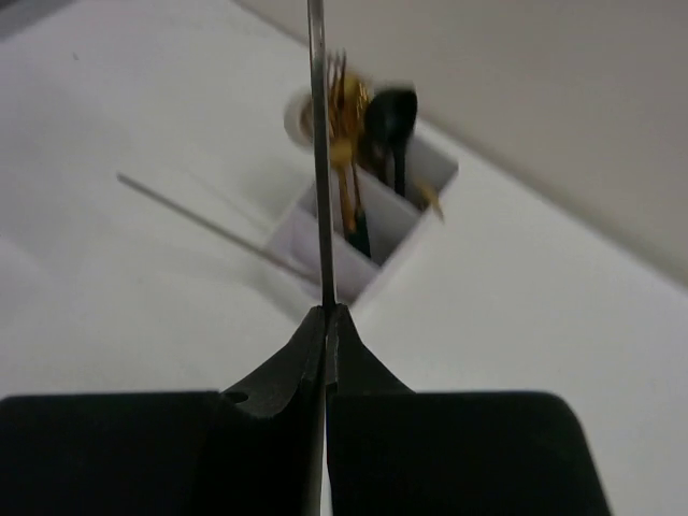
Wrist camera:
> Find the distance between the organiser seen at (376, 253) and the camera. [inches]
16.1in
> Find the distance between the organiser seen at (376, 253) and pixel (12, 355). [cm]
34.0cm
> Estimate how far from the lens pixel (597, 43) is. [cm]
34.4cm
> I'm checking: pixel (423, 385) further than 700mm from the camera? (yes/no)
No
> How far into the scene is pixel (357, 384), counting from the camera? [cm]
8.0cm
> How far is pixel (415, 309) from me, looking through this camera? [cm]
42.2cm
